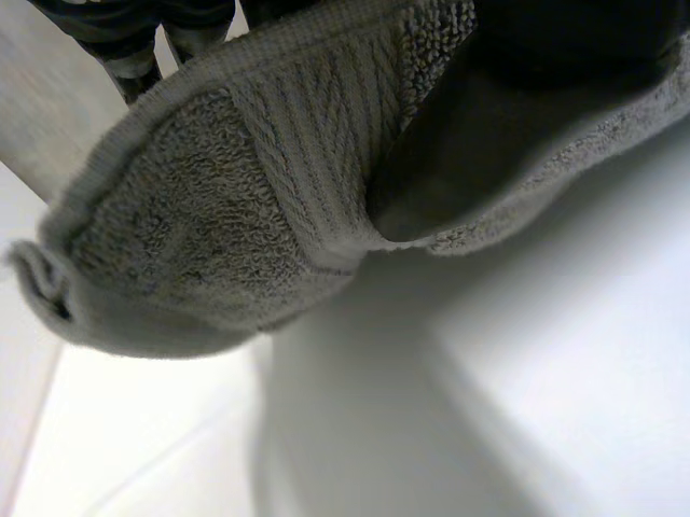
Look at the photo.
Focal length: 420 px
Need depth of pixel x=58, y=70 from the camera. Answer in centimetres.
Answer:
58.8 centimetres.
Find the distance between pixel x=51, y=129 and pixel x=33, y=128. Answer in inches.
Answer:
0.8 inches.
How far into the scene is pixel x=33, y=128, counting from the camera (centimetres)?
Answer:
61.1 centimetres.
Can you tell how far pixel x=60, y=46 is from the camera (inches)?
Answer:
22.7 inches.
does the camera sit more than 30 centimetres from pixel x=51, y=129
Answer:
Yes.
